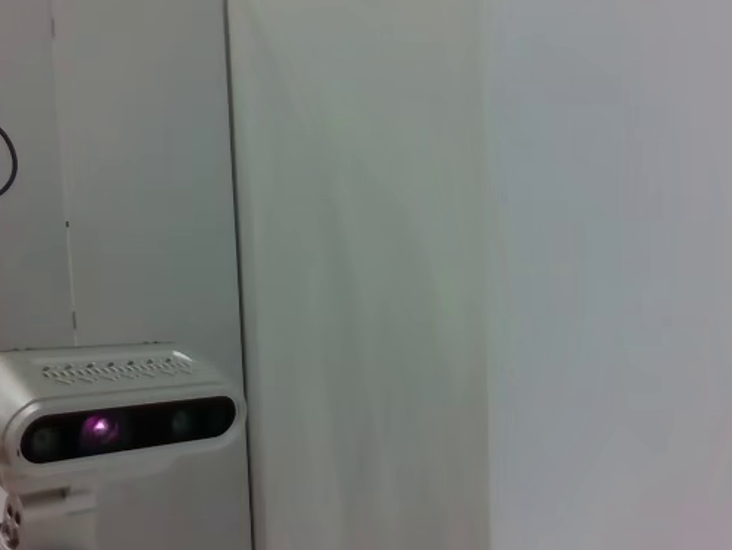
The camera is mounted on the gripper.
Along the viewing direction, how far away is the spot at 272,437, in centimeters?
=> 195.5 cm
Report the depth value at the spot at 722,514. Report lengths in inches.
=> 21.0 in
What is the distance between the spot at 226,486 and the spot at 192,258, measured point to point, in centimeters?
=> 56.0 cm
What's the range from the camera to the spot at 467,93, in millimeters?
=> 1114 mm
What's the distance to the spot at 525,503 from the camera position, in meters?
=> 0.727 m
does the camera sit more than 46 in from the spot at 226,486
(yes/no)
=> yes
